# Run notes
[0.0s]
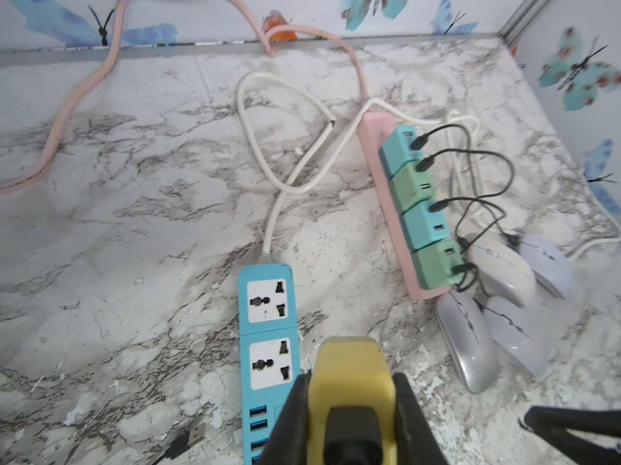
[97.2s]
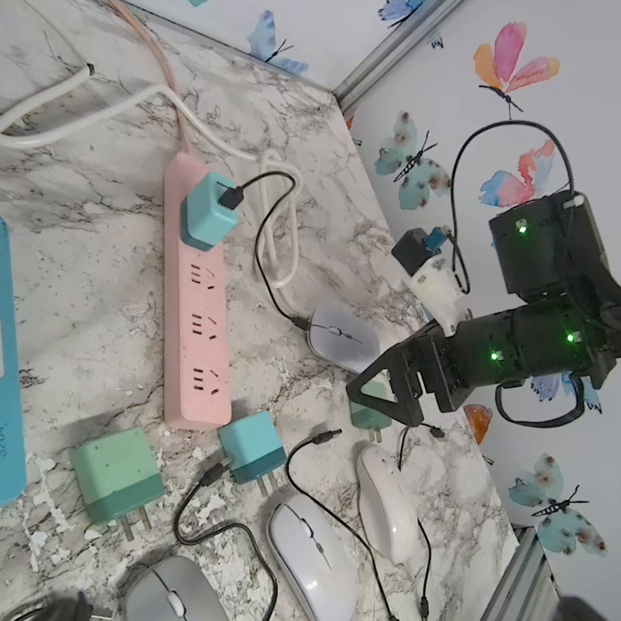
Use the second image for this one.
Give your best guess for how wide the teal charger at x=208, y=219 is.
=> 2 inches
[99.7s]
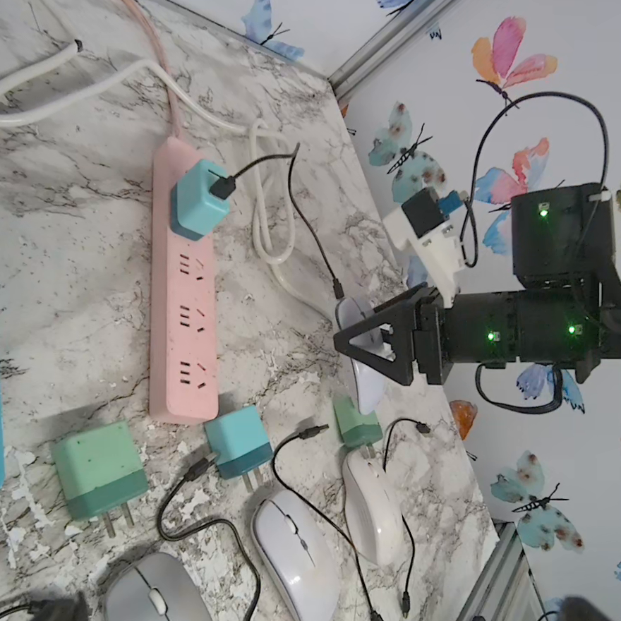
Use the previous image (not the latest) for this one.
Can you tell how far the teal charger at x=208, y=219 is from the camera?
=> 14 inches
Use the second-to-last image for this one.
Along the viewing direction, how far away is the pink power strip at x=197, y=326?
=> 14 inches
